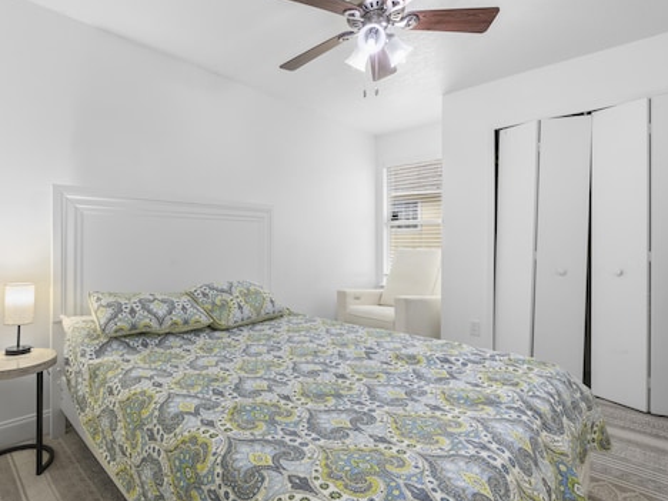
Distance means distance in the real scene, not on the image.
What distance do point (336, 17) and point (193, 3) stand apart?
836 mm

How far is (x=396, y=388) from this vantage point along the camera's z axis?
57.6 inches

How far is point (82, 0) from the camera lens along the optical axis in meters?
2.06

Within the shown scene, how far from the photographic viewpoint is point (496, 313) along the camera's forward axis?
3.56 m

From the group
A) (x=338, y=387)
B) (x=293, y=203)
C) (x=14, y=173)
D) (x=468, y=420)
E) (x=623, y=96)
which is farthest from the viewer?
(x=293, y=203)

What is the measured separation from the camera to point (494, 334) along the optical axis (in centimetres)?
356

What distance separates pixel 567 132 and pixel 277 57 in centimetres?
226

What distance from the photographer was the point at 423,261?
4183mm

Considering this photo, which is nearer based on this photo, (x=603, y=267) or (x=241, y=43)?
(x=241, y=43)

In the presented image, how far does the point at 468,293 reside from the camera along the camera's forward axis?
3641 millimetres

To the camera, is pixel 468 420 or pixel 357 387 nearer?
pixel 468 420

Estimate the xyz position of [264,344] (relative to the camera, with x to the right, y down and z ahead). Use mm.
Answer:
(-376, 498, 2060)

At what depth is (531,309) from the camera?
11.0ft

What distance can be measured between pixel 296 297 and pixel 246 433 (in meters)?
2.78

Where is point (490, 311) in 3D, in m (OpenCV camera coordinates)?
(1.30, 0.52, 3.55)

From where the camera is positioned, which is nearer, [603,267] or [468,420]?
[468,420]

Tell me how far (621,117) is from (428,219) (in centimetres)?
193

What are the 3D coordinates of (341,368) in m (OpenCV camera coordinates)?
(0.02, 0.50, 1.68)

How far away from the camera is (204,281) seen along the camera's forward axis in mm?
2968

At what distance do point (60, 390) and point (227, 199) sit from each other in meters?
1.79

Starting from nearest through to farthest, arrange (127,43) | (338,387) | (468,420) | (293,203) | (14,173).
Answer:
1. (468,420)
2. (338,387)
3. (14,173)
4. (127,43)
5. (293,203)

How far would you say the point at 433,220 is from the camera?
14.9 ft

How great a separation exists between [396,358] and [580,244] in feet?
6.94
